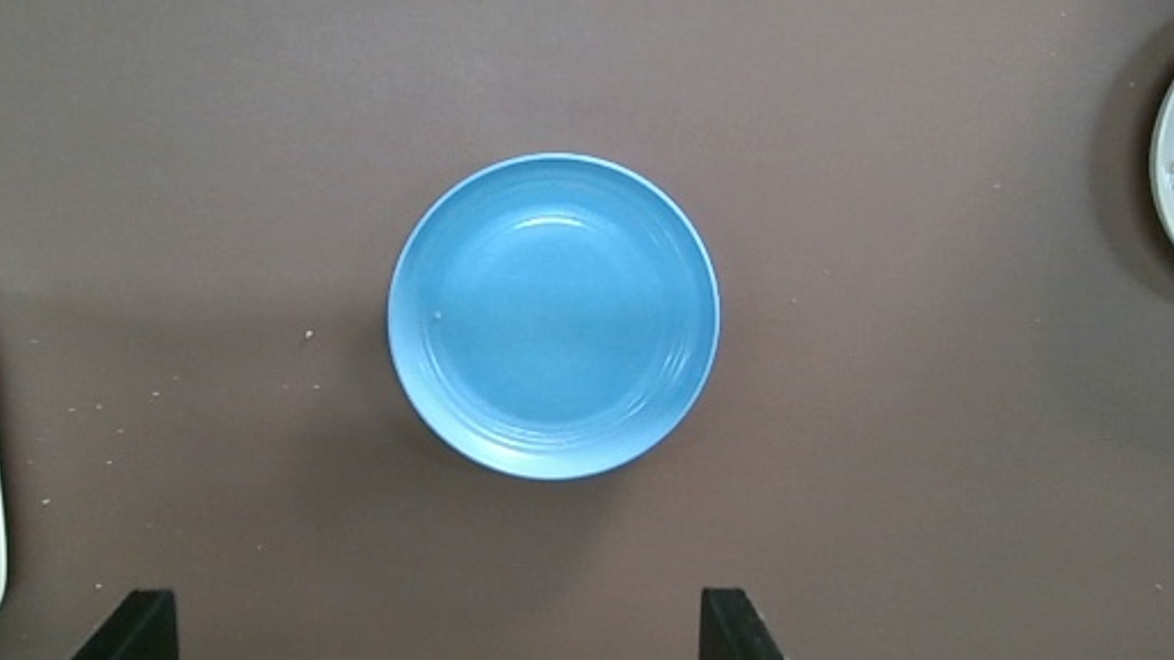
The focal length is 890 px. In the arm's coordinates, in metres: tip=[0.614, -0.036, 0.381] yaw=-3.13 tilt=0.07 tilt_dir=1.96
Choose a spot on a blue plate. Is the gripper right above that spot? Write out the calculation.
Blue plate: at (553, 295)
Spot straight below the gripper: (466, 278)
Gap right in the picture ≈ 0.053 m
Gap up in the picture ≈ -0.013 m
Picture right, in the arm's axes = (cos(yaw), sin(yaw)) = (cos(-3.13), sin(-3.13)) = (-1.000, -0.012)
Picture up, in the arm's axes = (-sin(yaw), cos(yaw)) = (0.012, -1.000)
Move = gap right · picture right + gap up · picture up = 0.053 · (-1.000, -0.012) + (-0.013) · (0.012, -1.000) = (-0.053, 0.012) m
Target = tip + move = (0.614, -0.036) + (-0.053, 0.012) = (0.561, -0.024) m
Length of the move = √((-0.053)² + 0.012²) = 0.054 m
Lined up (within 0.02 m)? 0.054 ≥ 0.02, so no
